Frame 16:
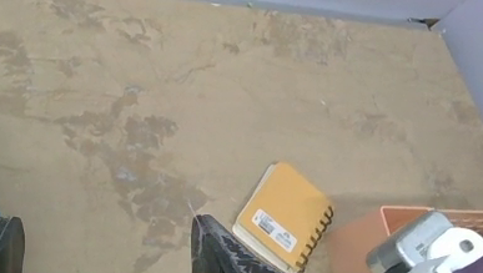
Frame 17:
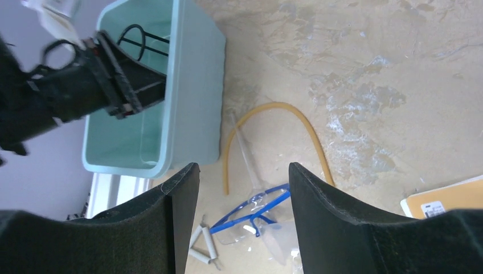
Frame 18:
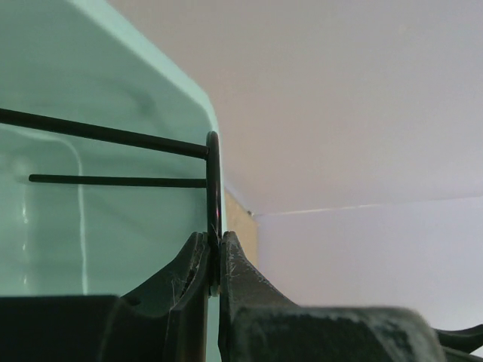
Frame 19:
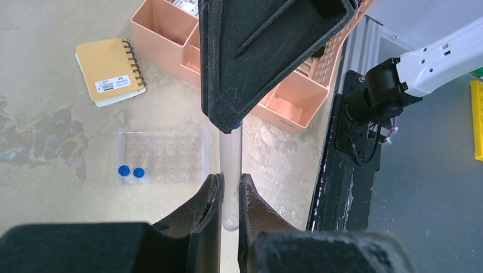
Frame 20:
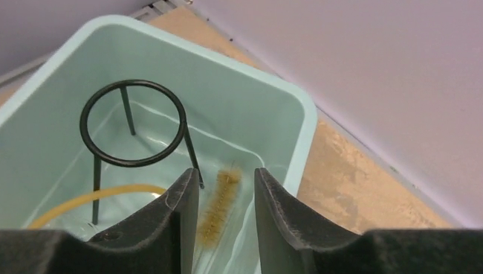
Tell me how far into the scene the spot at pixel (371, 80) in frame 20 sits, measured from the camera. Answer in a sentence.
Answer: The spot at pixel (371, 80) in frame 20 has a depth from the camera of 0.401m.
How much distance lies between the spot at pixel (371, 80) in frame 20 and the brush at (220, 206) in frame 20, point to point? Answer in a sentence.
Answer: The brush at (220, 206) in frame 20 lies at a distance from the spot at pixel (371, 80) in frame 20 of about 0.238m.
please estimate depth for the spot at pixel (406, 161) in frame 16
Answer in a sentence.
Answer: The z-distance from the camera to the spot at pixel (406, 161) in frame 16 is 0.736m.
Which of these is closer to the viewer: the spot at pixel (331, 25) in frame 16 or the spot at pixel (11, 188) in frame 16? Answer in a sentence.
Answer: Comparing the spot at pixel (331, 25) in frame 16 and the spot at pixel (11, 188) in frame 16, the smaller distance from the camera belongs to the spot at pixel (11, 188) in frame 16.
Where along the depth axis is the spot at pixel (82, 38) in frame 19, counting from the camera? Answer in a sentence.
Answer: The spot at pixel (82, 38) in frame 19 lies at roughly 0.409m from the camera.
